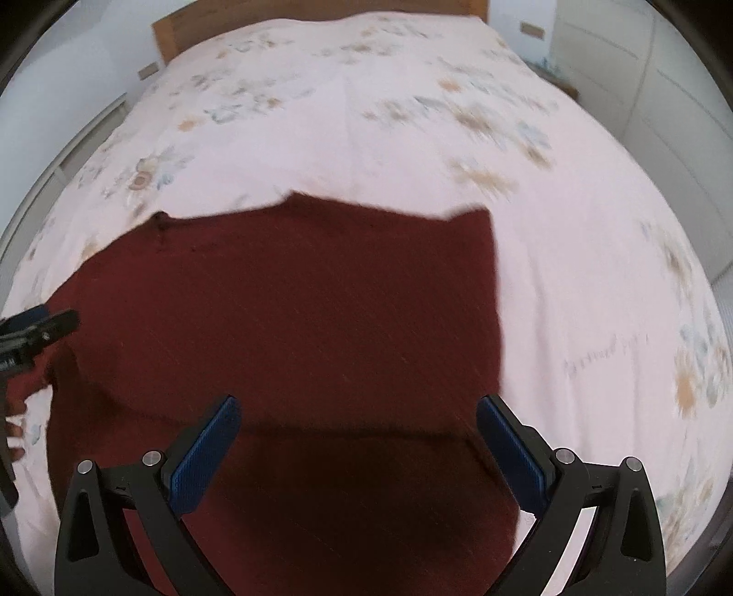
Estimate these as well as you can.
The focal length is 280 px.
> Point column 557, row 256 is how far from the camera? No need to be exact.
22 centimetres
> Am I right that point column 401, row 166 is closer to the camera than point column 186, row 156, or not? Reply YES or NO.
YES
> Please report the distance between the lens and point column 514, row 465. No need to be exact.
7 centimetres
> So how far away from us is point column 472, row 424 in this picture? No need to be exact.
15 centimetres
> Is point column 350, row 524 in excess of 6 centimetres from the lens? Reply YES or NO.
YES
> the camera and point column 330, row 336 less than 9 centimetres apart? Reply YES or NO.
NO
> need distance point column 186, row 156 to point column 557, row 256
No need to be exact.
53 centimetres
